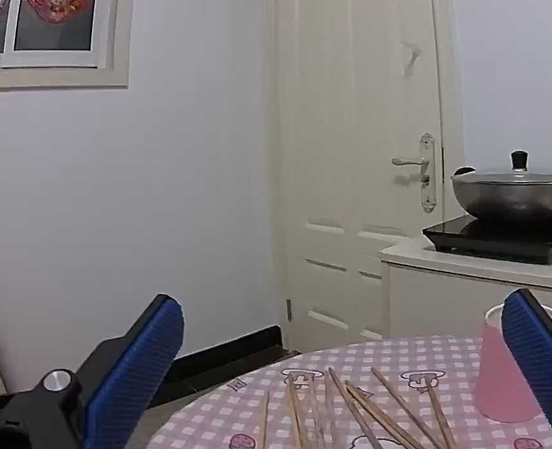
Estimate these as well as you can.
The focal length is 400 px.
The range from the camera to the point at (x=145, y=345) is 97 millimeters.
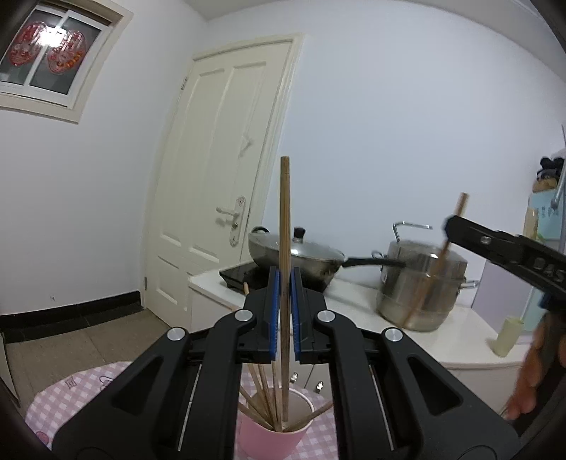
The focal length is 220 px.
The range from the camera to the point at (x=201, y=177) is 1188 millimeters.
